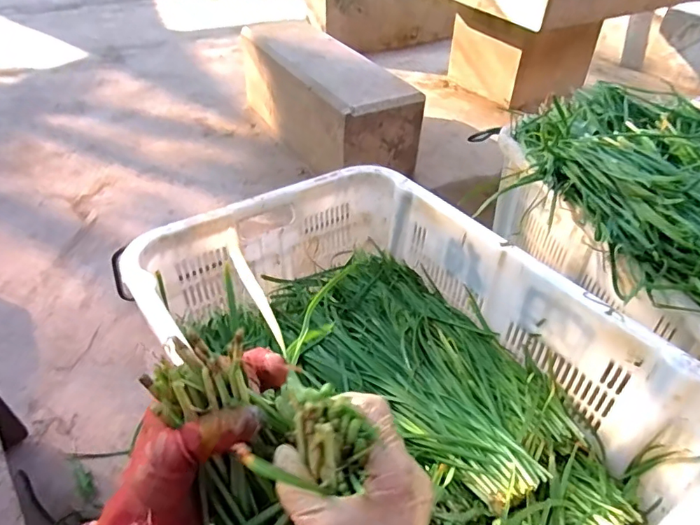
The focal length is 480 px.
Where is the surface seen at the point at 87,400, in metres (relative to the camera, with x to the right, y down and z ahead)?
(-0.468, 0.247, 0.863)

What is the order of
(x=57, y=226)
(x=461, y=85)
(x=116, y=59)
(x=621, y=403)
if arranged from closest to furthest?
1. (x=621, y=403)
2. (x=57, y=226)
3. (x=461, y=85)
4. (x=116, y=59)

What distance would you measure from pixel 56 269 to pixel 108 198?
0.272 m

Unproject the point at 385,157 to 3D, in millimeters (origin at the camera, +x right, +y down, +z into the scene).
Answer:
(95, -281, 1298)

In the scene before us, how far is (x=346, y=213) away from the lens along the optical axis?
86.9 centimetres

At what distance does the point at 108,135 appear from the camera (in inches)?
62.14

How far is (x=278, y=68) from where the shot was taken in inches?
55.63

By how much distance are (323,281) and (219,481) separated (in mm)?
560

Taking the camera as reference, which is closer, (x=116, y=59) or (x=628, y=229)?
(x=628, y=229)

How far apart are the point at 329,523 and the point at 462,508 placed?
349 mm

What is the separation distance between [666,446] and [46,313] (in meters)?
1.102

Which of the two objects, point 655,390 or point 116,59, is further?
point 116,59

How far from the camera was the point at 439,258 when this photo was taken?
30.87 inches

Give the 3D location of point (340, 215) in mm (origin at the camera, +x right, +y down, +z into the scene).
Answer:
(-17, -83, 864)

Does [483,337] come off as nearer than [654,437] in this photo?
No

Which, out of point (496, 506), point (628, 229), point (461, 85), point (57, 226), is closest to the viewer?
point (496, 506)

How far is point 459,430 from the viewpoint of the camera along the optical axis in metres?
0.592

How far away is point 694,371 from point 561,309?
0.155 meters

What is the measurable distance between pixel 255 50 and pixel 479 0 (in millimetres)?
667

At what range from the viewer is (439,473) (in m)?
0.561

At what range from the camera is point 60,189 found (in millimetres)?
1335

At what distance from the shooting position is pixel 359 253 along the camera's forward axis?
868 millimetres

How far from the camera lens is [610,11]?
1.353m
